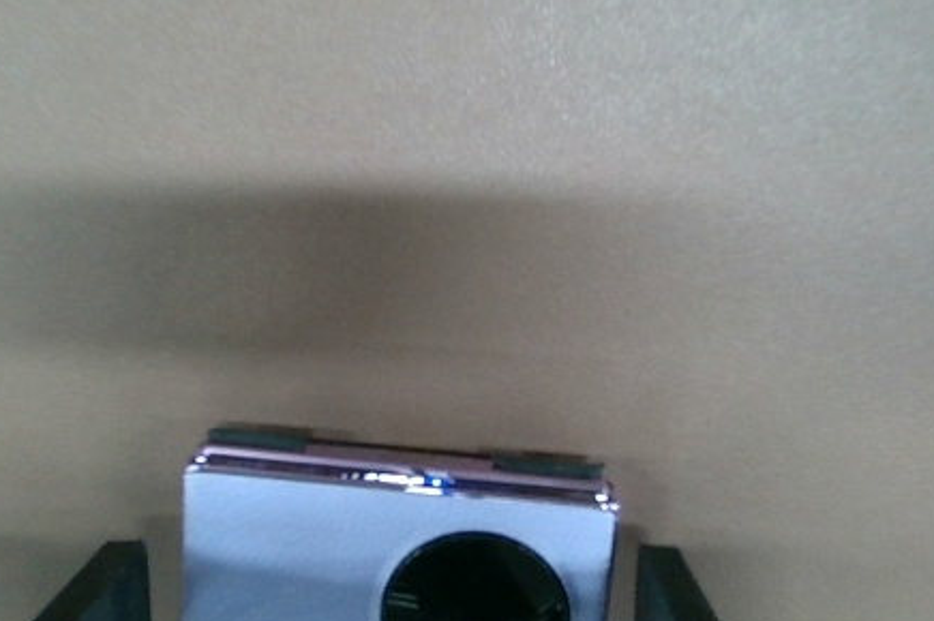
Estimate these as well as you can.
I need to line up with the lavender-white flip phone at column 303, row 602. How far sideways? 1.5 cm left.
